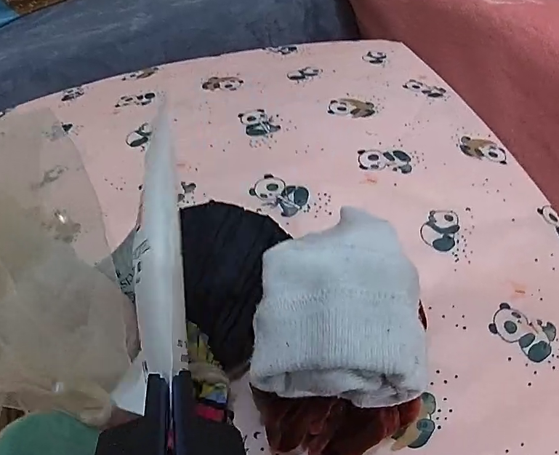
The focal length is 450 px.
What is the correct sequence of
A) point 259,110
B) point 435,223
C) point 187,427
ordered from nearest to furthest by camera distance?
point 187,427, point 435,223, point 259,110

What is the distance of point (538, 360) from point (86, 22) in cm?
74.1

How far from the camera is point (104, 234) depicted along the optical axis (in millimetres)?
245

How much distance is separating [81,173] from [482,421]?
288 mm

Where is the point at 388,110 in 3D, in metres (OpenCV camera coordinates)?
(0.084, -0.088, 0.326)

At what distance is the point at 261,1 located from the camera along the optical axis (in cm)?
63.5

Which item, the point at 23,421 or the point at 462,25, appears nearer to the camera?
the point at 23,421

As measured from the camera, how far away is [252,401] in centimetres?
17.4

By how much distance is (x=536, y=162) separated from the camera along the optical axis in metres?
0.436

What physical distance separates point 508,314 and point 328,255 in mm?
115

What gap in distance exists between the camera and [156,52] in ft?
1.884

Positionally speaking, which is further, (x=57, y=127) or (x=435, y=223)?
(x=57, y=127)

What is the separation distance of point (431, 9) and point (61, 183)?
0.469 m

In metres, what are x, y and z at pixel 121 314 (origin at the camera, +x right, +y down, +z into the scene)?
(-0.061, 0.033, 0.165)

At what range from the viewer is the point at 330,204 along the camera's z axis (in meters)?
0.255

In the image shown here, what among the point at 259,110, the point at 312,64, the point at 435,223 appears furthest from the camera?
the point at 312,64

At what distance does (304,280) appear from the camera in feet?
0.449

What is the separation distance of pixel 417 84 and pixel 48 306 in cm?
33.1

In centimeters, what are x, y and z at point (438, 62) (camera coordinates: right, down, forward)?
(21.2, -21.0, 52.8)

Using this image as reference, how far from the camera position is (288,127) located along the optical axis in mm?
315

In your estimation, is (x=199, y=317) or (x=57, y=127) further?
(x=57, y=127)

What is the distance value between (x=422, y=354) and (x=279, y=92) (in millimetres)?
269

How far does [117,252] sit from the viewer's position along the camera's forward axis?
22.1cm
